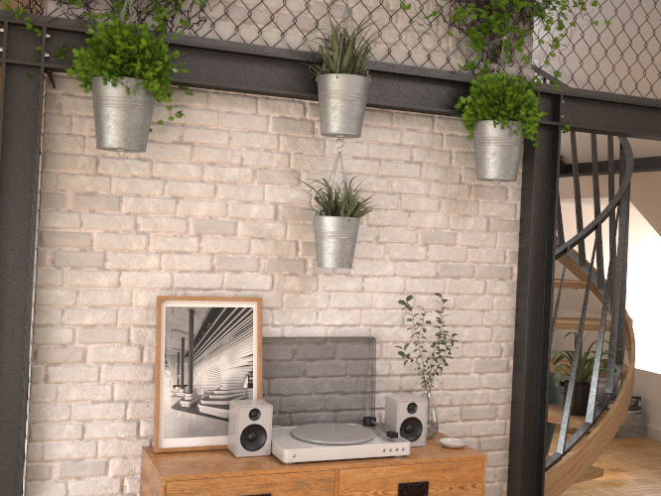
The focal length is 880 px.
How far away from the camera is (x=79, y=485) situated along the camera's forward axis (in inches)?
133

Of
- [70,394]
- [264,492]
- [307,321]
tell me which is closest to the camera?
[264,492]

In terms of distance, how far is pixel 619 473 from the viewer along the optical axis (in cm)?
691

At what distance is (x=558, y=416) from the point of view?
467 centimetres

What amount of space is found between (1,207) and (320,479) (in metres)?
1.50

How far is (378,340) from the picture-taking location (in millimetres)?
3776

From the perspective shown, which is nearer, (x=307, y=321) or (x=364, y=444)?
(x=364, y=444)

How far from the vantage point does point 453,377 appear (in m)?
3.91

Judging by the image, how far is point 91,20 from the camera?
3227 millimetres

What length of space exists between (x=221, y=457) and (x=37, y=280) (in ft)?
3.07

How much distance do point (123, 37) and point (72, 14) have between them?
340 millimetres

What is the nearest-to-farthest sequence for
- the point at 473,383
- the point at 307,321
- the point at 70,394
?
the point at 70,394 < the point at 307,321 < the point at 473,383

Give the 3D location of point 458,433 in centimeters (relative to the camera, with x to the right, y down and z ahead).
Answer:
(57, 83, 393)

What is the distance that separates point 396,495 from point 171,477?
854 mm

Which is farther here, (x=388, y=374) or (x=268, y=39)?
(x=388, y=374)

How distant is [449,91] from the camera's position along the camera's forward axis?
3.81 meters

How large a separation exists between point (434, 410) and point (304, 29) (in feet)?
5.49

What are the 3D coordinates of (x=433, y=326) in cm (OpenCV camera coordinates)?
(45, 35, 387)

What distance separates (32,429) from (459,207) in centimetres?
195

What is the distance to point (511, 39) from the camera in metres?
3.91

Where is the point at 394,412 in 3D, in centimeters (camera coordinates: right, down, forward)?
(26, 66, 354)

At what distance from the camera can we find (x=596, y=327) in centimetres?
518

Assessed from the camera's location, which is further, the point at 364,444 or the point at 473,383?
the point at 473,383
